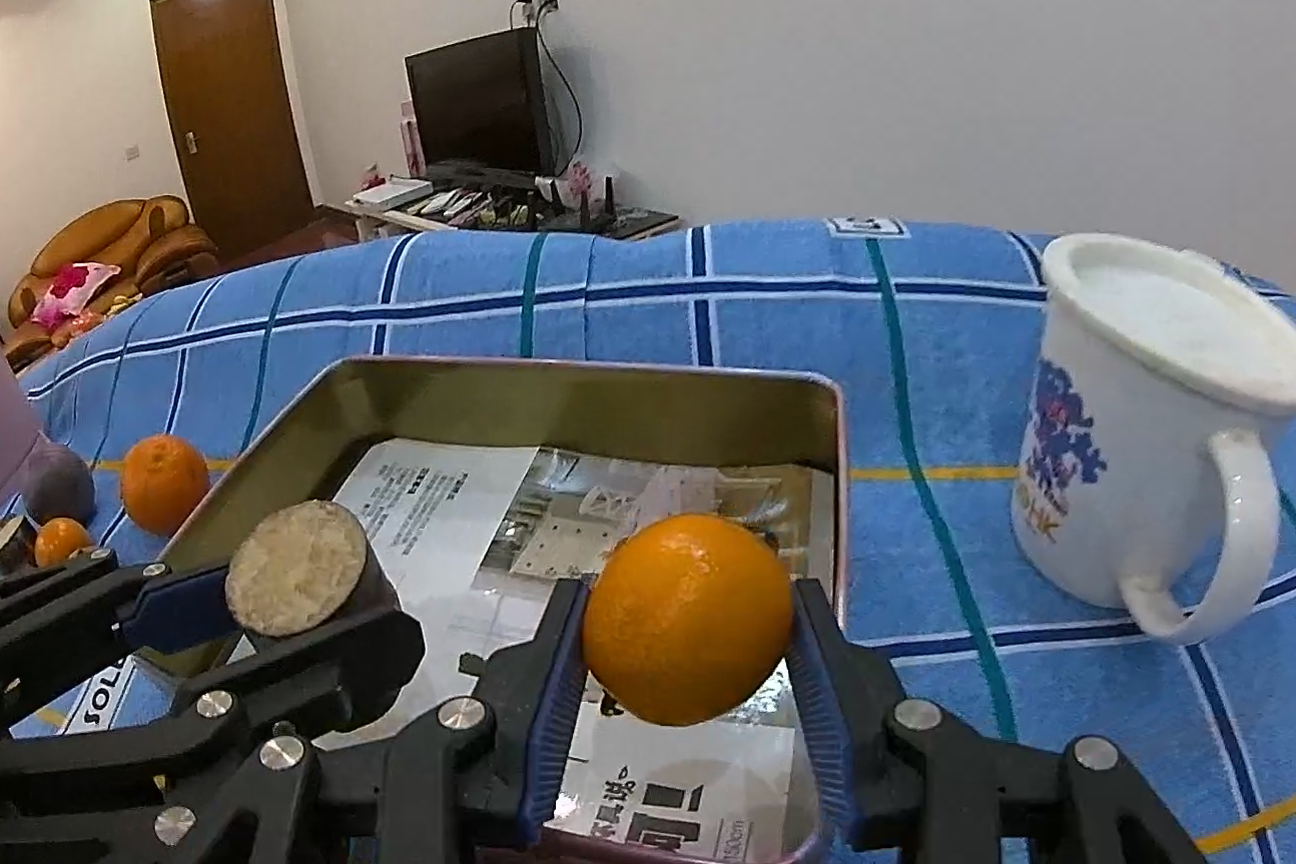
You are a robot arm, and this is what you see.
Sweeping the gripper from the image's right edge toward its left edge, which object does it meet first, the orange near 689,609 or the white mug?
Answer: the white mug
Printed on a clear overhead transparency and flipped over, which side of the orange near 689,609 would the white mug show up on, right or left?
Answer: left
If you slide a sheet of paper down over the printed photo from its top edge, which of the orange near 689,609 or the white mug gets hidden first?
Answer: the white mug
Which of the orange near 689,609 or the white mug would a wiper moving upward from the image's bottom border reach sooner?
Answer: the orange
